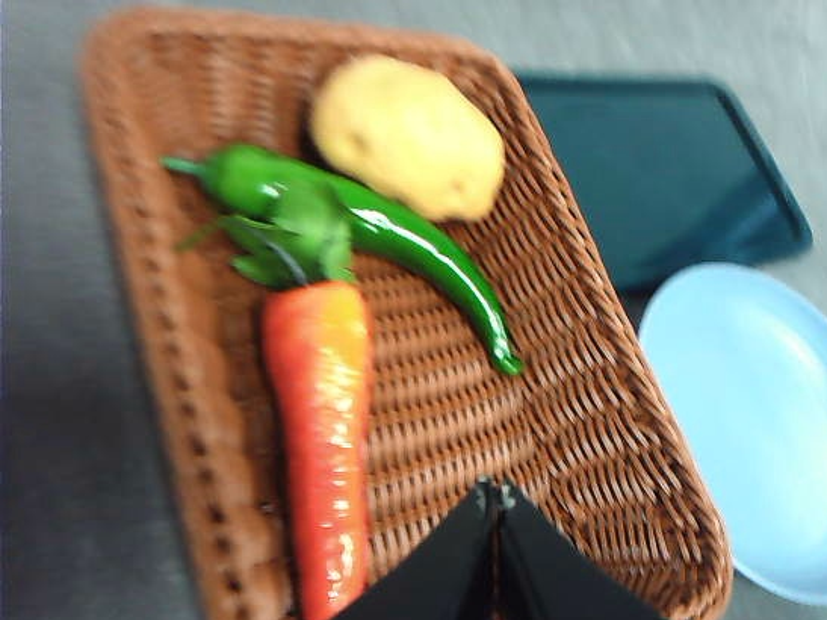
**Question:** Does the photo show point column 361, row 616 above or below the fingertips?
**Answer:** Below.

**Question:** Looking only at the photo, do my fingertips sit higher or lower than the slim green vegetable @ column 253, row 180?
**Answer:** Lower.

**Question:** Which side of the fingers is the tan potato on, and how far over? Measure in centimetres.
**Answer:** 4.4 centimetres left.

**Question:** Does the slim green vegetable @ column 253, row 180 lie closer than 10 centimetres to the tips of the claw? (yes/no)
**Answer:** No.

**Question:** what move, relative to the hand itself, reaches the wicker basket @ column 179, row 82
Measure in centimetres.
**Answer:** 13.1 centimetres left; 8.1 centimetres up; 19.4 centimetres forward.

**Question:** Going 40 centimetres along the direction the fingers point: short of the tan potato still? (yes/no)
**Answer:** No.

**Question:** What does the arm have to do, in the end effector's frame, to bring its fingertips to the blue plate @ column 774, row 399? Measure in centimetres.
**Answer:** 17.5 centimetres right; 10.0 centimetres down; 28.1 centimetres forward.

